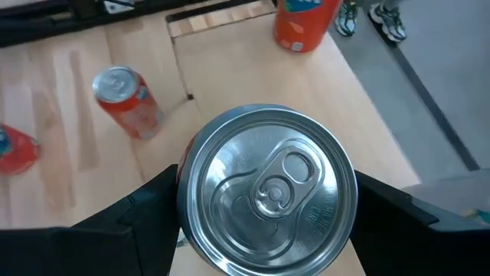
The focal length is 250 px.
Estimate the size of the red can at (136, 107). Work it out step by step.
True size ≈ 11.9 cm
Endpoints: (101, 72), (158, 129)
Apparent size = √((158 − 101)² + (129 − 72)²) = 81 px
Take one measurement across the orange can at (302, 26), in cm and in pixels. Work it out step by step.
True size ≈ 6.2 cm
Endpoints: (274, 26), (328, 26)
Apparent size = 328 − 274 = 54 px
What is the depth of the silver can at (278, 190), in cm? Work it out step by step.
True size ≈ 5.7 cm
Endpoints: (178, 189), (357, 191)
Apparent size = √((357 − 178)² + (191 − 189)²) = 179 px
Depth = focal length × true size / apparent size = 250 × 5.7 / 179 = 8.0 cm
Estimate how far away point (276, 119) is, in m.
0.08
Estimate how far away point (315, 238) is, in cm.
7.7
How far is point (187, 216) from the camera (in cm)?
7.4
